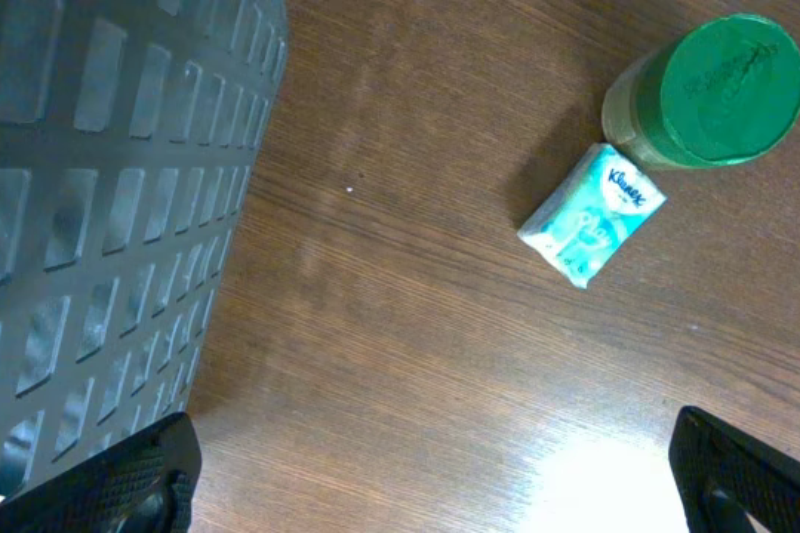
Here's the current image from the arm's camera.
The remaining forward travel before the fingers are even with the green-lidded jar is sixteen centimetres.
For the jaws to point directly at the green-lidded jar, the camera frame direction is up.
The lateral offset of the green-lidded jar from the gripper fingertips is twelve centimetres to the right.
